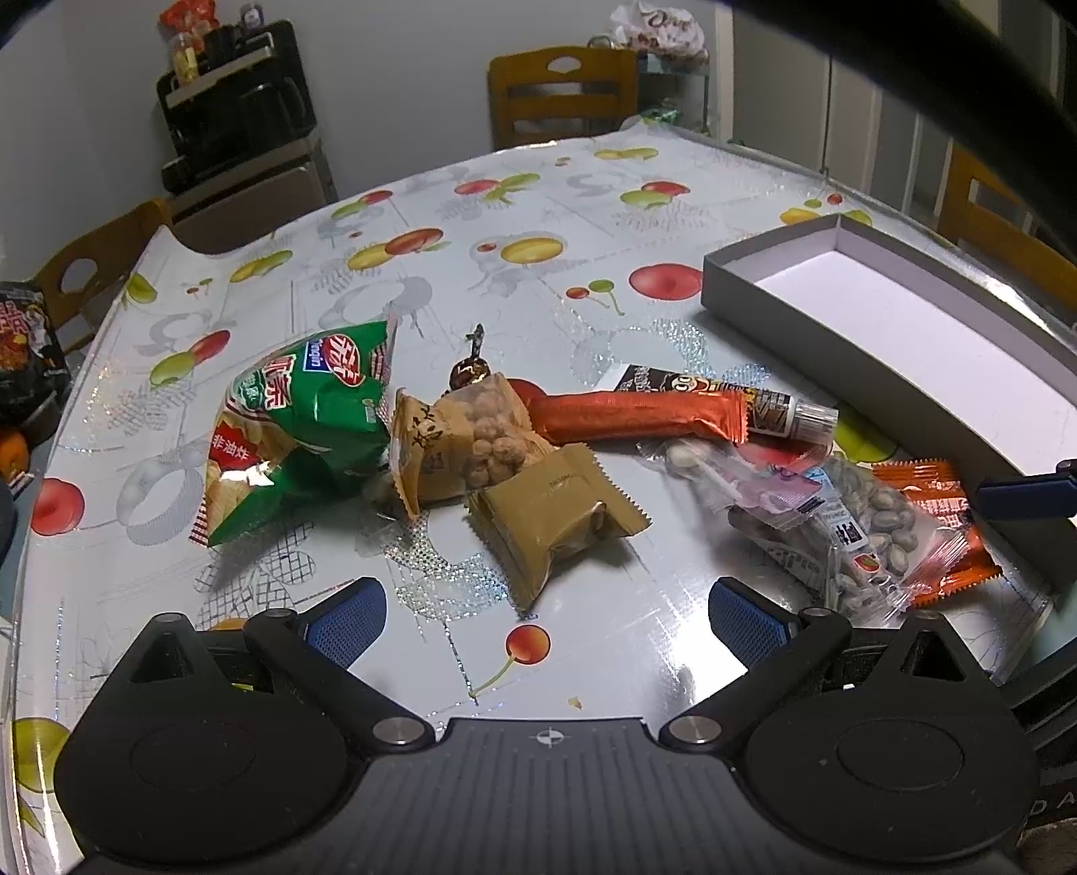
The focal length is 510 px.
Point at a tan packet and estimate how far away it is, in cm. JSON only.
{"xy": [563, 505], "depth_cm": 20.3}
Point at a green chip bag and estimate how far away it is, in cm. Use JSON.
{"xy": [301, 433], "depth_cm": 20.9}
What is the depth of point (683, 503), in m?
0.230
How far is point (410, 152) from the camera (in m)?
1.251
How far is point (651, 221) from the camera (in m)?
0.441
